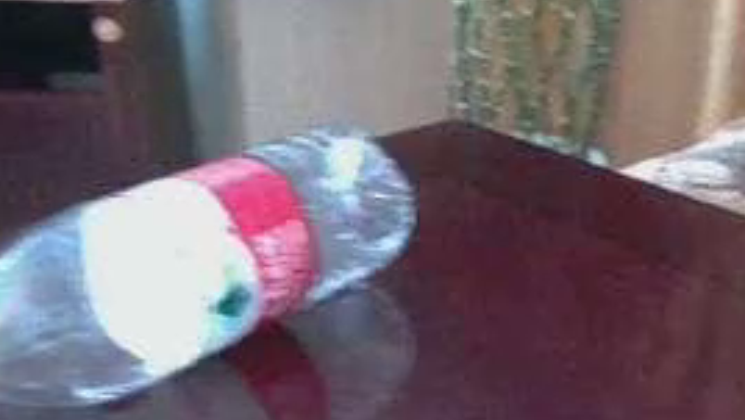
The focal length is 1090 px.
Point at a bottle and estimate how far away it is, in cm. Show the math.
Pixel: (159, 273)
Opposite edges: (96, 202), (178, 369)
Size in pixels = sqrt((178 - 96)^2 + (369 - 202)^2) = 186 px
True size ≈ 6.1 cm
Depth = focal length * true size / size in pixels = 1090 * 6.1 / 186 = 35.7 cm
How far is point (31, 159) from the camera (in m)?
2.17
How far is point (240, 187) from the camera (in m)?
0.38
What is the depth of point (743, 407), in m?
0.37
